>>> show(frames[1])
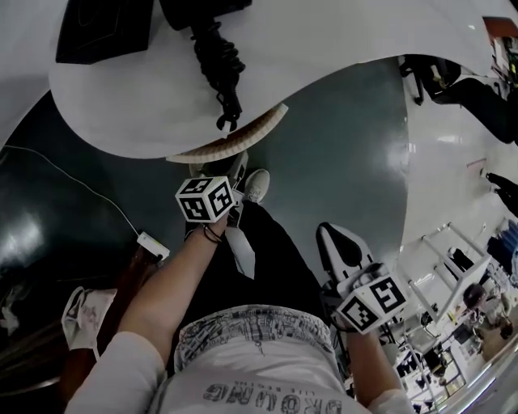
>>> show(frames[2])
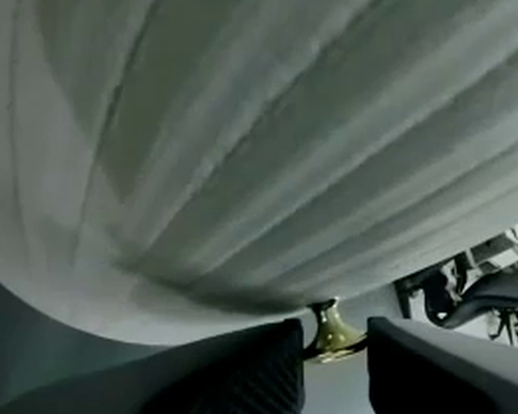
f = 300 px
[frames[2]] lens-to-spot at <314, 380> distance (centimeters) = 73.0
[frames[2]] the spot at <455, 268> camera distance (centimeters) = 107.6
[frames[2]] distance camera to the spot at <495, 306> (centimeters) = 90.5
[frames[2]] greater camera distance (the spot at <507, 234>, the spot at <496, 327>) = spot at <496, 327>
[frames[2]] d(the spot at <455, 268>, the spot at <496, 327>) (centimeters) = 185.3
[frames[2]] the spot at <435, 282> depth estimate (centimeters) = 104.5
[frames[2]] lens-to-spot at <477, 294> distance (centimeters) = 98.5
